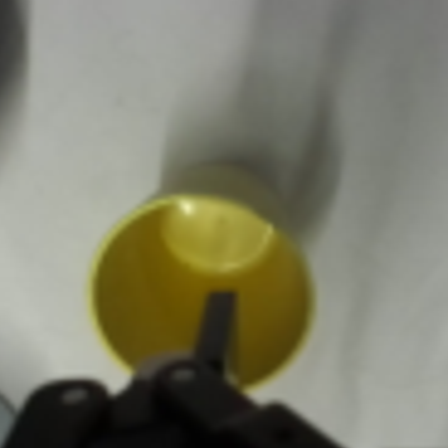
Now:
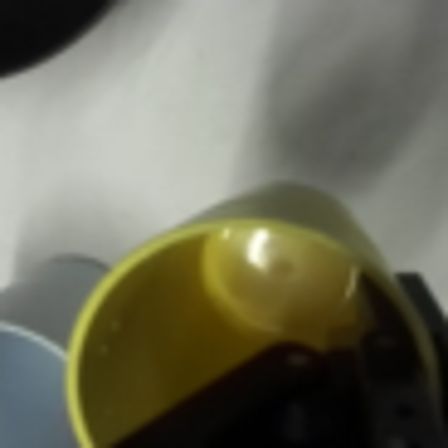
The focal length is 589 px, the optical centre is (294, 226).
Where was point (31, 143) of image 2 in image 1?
out of view
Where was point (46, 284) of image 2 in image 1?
out of view
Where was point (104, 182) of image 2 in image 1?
out of view
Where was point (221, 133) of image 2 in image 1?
[74, 257]
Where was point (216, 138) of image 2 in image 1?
[70, 262]
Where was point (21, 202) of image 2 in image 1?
out of view
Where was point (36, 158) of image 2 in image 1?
out of view
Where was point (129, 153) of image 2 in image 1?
out of view
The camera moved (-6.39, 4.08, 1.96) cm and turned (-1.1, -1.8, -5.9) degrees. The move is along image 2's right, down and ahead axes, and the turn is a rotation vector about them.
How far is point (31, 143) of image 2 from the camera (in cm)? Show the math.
Same point in image 1: out of view, so can't triangulate
Depth ≈ 27.2 cm
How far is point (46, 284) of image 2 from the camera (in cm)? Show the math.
Same point in image 1: out of view, so can't triangulate
Depth ≈ 25.5 cm
